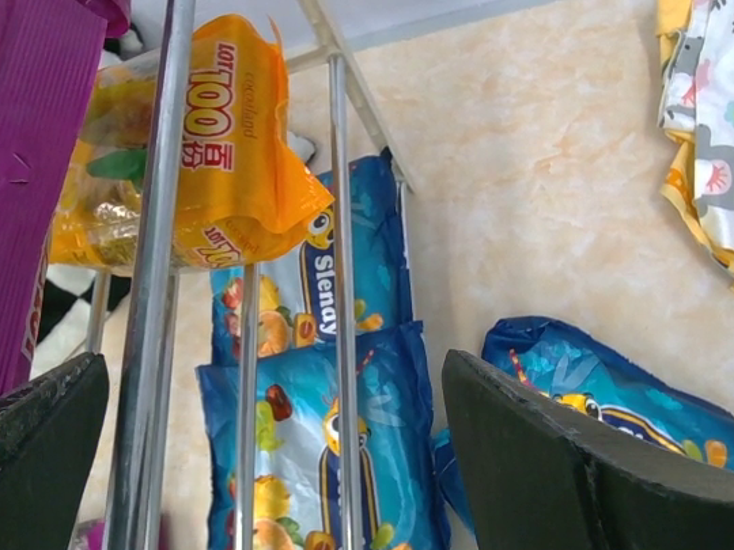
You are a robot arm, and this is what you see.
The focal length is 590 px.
<question>The surface at (x=256, y=194) or the surface at (x=116, y=489): which one is farther away from the camera?</question>
<answer>the surface at (x=256, y=194)</answer>
<question>Which has the larger distance to the camera, the surface at (x=87, y=361) or the surface at (x=60, y=60)?</question>
<answer>the surface at (x=60, y=60)</answer>
<question>What is the depth value of the surface at (x=673, y=90)? Give it in millimeters.</question>
<answer>469 millimetres</answer>
<question>Work out how far the surface at (x=696, y=141) is from the camera's viewpoint. Give it in millimeters.</question>
<answer>453 millimetres</answer>
